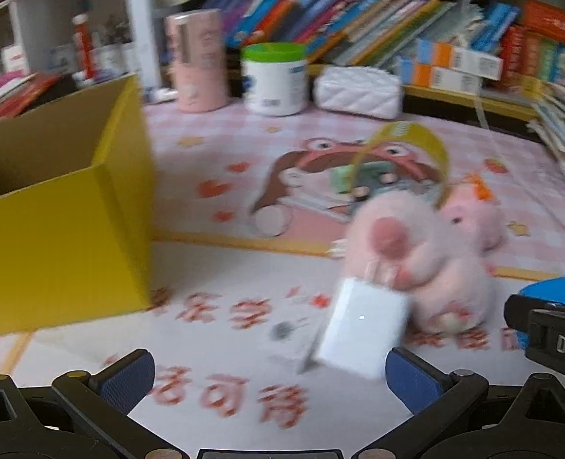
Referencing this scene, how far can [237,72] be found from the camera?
0.569 meters

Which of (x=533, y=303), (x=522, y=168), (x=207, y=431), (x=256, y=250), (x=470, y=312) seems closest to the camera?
(x=533, y=303)

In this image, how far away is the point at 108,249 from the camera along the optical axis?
0.205 m

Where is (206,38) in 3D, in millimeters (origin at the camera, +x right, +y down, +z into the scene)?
(-107, -281, 471)

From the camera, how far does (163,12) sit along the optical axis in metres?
0.555

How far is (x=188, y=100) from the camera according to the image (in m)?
0.526

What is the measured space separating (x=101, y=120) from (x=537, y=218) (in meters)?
0.486

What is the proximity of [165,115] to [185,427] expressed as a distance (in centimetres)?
48.6

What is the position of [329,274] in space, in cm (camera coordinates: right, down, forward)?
(3.5, 3.4, 27.1)

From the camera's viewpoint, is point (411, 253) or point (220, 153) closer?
point (411, 253)

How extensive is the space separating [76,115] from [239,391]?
322 mm

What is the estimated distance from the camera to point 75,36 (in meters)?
0.760

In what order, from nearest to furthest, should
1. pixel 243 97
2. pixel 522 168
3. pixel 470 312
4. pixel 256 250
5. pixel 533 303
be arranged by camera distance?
pixel 533 303 < pixel 470 312 < pixel 256 250 < pixel 522 168 < pixel 243 97

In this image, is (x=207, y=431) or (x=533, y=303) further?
(x=207, y=431)

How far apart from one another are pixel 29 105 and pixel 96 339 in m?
0.578

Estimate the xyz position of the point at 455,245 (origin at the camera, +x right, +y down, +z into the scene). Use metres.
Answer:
(0.107, 0.008, 0.206)

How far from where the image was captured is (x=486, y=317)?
235mm

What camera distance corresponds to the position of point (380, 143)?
11.23 inches

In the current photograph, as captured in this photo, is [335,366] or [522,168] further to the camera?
[522,168]

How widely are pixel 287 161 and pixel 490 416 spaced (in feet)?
1.165

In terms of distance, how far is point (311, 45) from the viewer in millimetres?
592

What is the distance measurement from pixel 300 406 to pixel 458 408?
0.445 feet

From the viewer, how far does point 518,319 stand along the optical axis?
152 mm
